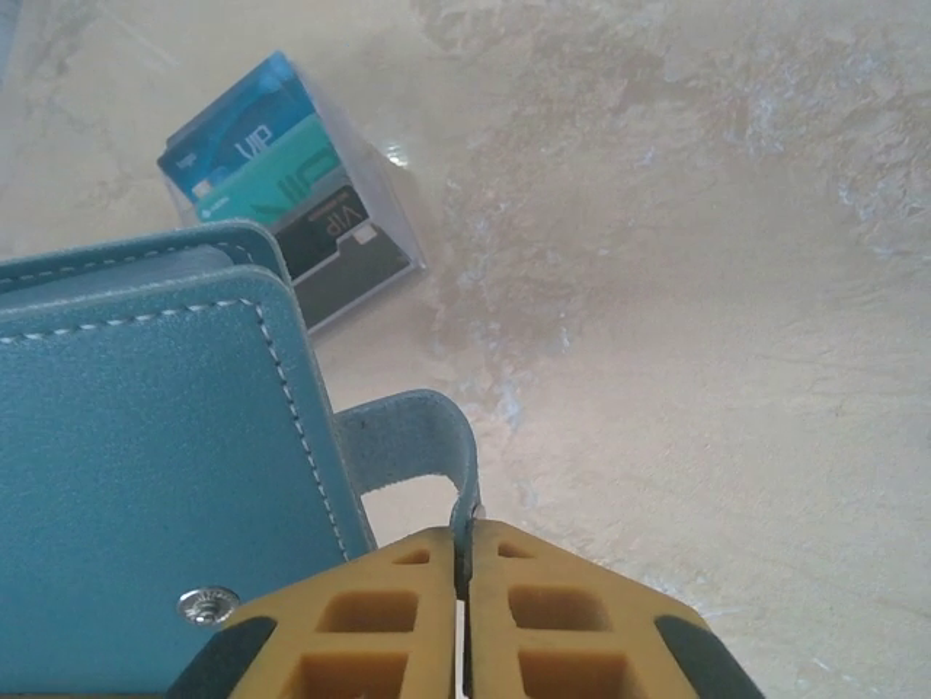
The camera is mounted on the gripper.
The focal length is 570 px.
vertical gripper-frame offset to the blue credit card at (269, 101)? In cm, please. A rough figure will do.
To bring the jaws onto the blue credit card at (269, 101) vertically in the wrist view, the gripper should travel 5 cm up.
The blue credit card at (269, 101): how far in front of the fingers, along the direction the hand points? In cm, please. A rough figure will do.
The forward offset of the blue credit card at (269, 101) from the gripper's fingertips along the approach axis is 26 cm.
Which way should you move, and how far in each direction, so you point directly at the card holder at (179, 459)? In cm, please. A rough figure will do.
Depth aside, aligning with the card holder needs a move of 4 cm to the left and 3 cm up.
